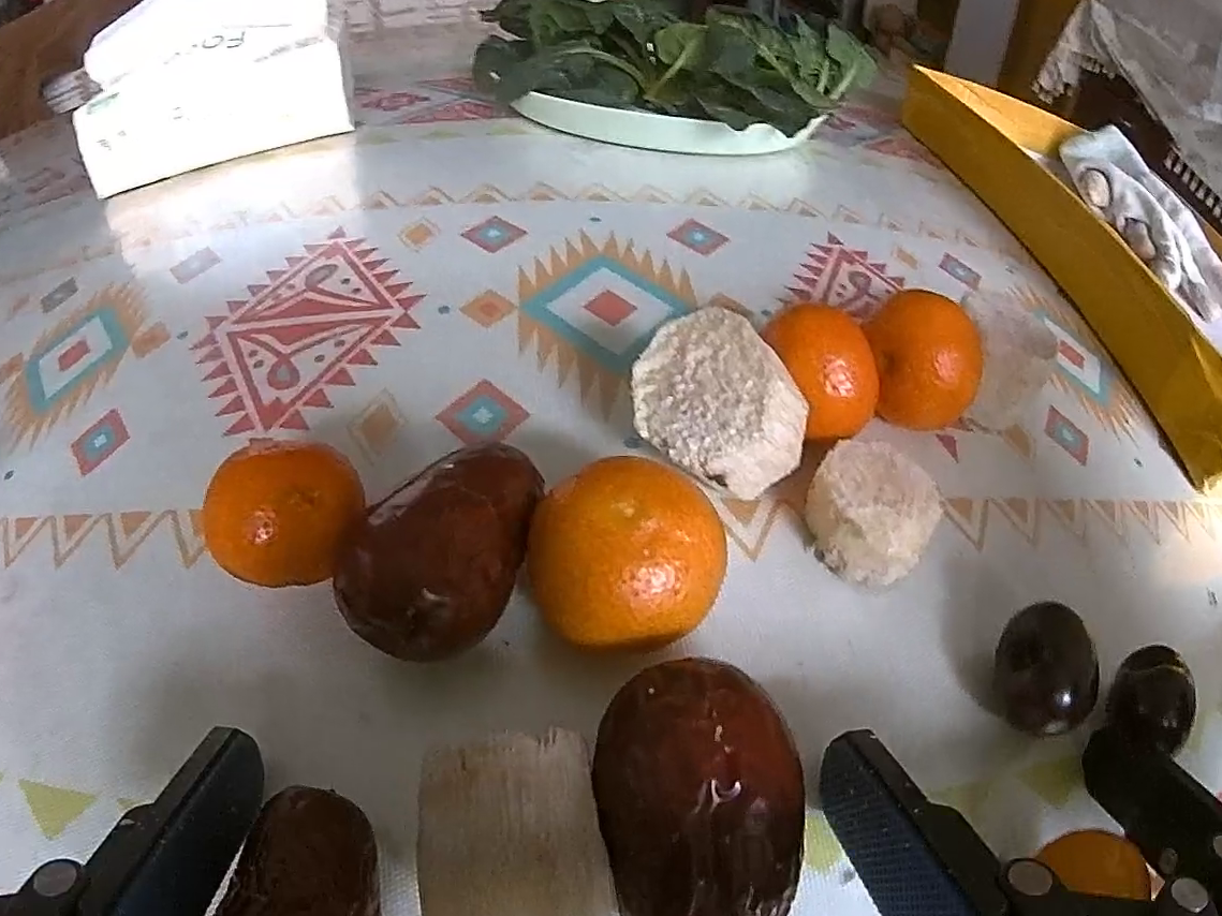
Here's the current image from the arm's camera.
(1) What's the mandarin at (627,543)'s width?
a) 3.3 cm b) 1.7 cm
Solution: a) 3.3 cm
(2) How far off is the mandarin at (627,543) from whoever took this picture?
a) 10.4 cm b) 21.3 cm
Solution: a) 10.4 cm
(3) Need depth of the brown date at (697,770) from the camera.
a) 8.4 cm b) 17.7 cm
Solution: a) 8.4 cm
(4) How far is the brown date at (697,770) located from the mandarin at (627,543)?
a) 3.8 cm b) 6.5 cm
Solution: a) 3.8 cm
